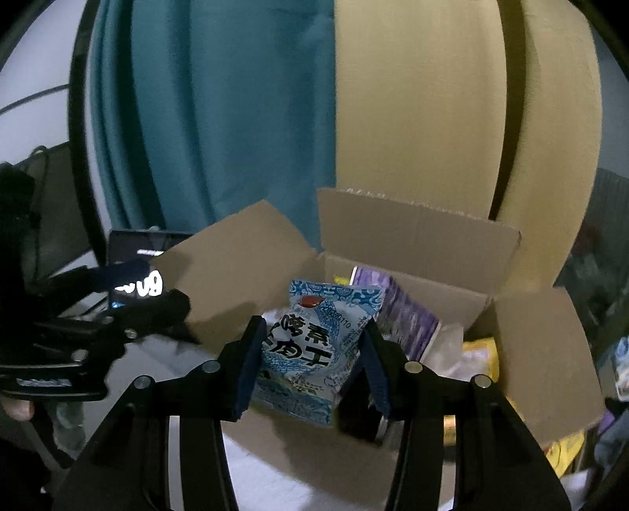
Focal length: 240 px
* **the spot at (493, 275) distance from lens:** 25 centimeters.
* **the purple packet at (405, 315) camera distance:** 23 centimeters.
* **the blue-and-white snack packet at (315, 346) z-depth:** 11 centimeters.
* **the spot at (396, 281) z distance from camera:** 33 centimeters.
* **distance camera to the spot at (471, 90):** 15 centimeters.
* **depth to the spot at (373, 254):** 33 centimeters.
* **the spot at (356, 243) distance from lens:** 33 centimeters.
